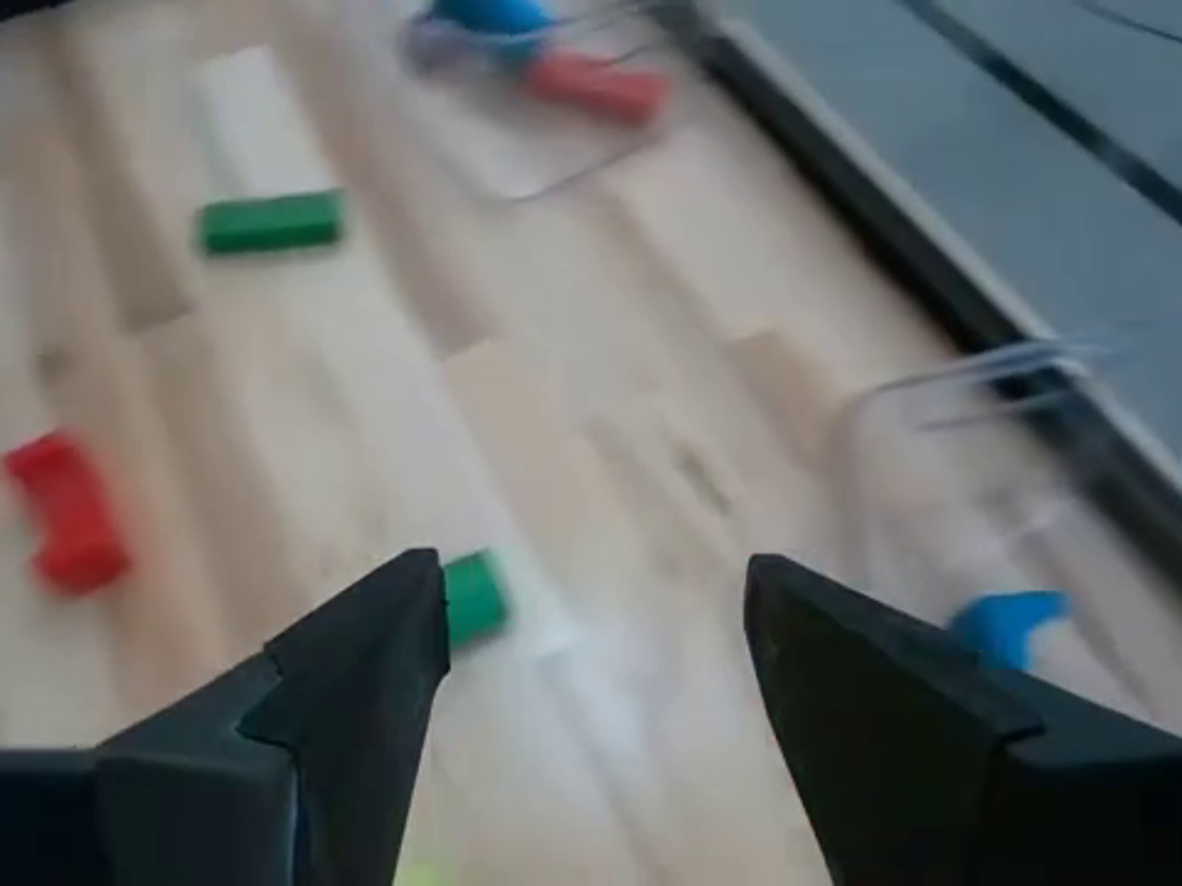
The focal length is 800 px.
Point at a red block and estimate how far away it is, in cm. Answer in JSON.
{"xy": [80, 562], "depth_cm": 31.3}
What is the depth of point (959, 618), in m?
0.302
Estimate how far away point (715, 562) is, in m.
0.334
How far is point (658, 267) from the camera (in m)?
0.406
